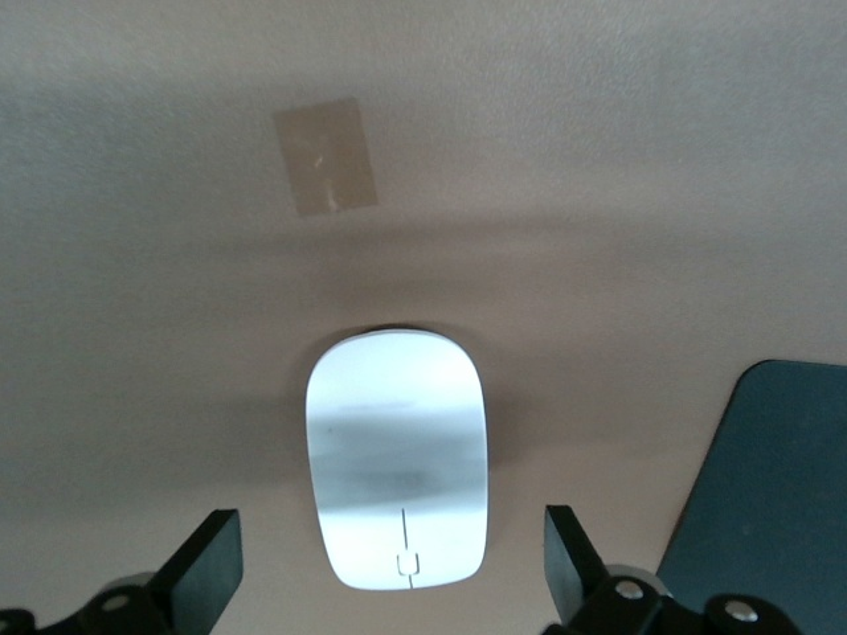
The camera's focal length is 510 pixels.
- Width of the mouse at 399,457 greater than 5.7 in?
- nope
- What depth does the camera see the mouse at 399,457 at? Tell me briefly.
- The mouse at 399,457 appears at a camera distance of 173 mm.
